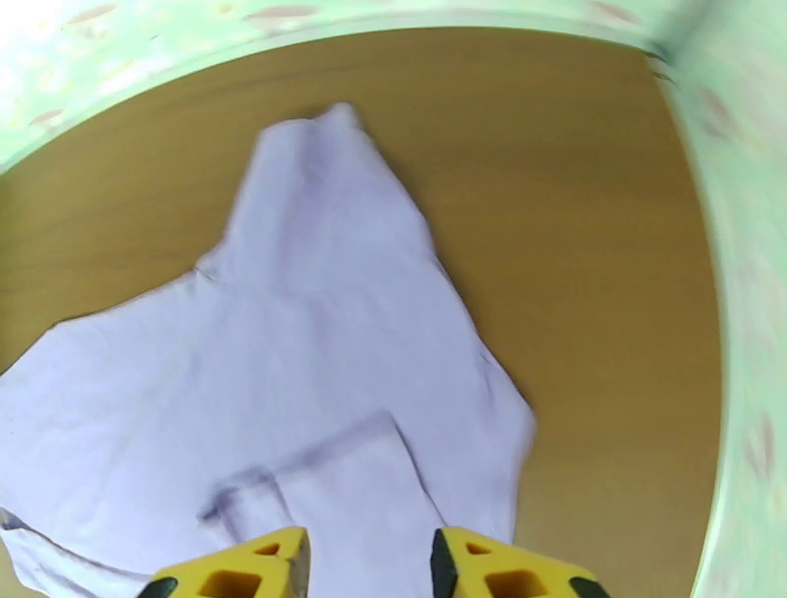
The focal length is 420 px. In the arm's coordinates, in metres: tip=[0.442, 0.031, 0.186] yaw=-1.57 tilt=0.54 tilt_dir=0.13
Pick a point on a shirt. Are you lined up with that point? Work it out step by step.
Shirt: at (325, 364)
Spot straight below the gripper: (410, 417)
Offset right in the image ≈ -0.056 m
Offset up in the image ≈ 0.035 m
Image right, in the arm's axes = (cos(yaw), sin(yaw)) = (cos(-1.57), sin(-1.57)) = (0.001, -1.000)
Image up, in the arm's axes = (-sin(yaw), cos(yaw)) = (1.000, 0.001)
Move = offset right × image right + offset up × image up = -0.056 × (0.001, -1.000) + 0.035 × (1.000, 0.001) = (0.035, 0.056) m
Target = tip + move = (0.442, 0.031) + (0.035, 0.056) = (0.477, 0.087) m
Distance to move = √(0.035² + 0.056²) = 0.066 m
Lined up (within 0.02 m)? 0.066 ≥ 0.02, so no
